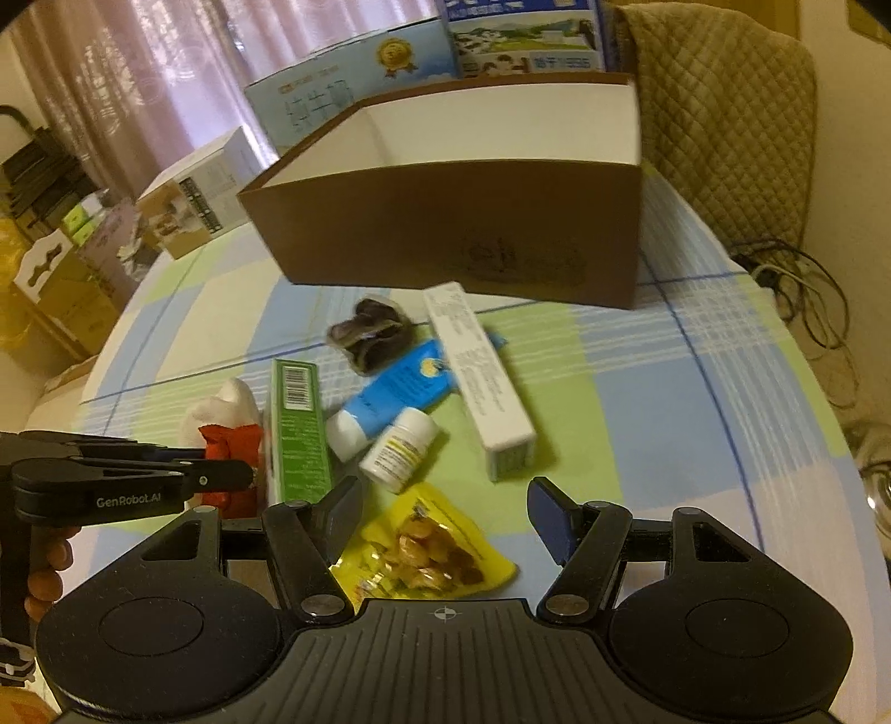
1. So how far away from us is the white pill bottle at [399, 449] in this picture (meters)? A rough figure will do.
0.24
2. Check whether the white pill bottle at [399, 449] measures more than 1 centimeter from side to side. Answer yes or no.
yes
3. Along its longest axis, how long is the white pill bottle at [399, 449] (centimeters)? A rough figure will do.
5
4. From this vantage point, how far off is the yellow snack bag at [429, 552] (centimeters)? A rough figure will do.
20
